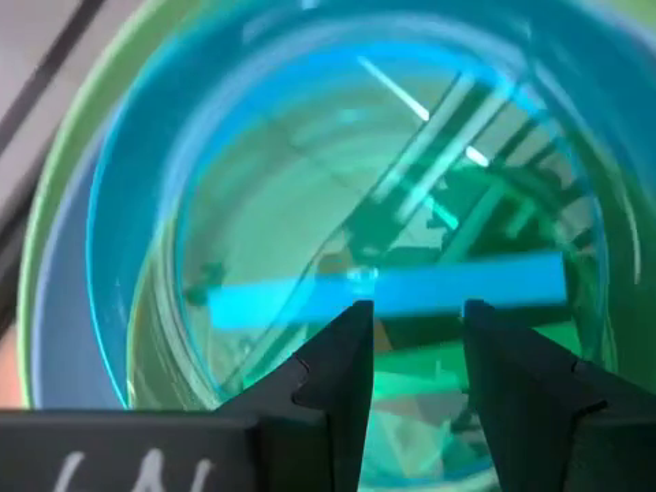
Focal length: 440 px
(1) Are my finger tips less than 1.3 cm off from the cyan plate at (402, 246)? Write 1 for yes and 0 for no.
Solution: 0
